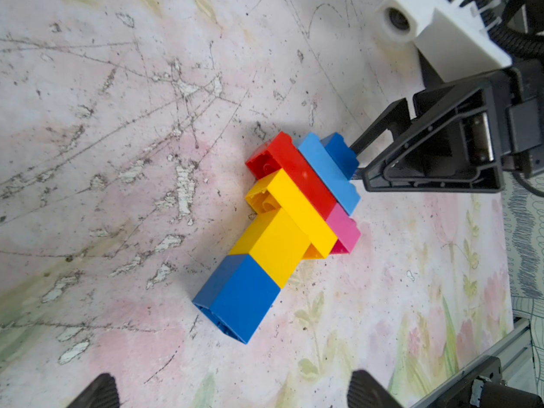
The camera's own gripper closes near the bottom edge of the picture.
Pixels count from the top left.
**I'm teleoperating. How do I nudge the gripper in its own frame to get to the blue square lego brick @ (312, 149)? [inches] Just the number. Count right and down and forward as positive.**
[+2.2, -1.5, +5.8]

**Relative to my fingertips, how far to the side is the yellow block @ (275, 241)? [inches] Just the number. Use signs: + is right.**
+1.1

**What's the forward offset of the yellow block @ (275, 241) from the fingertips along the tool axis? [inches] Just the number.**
4.0

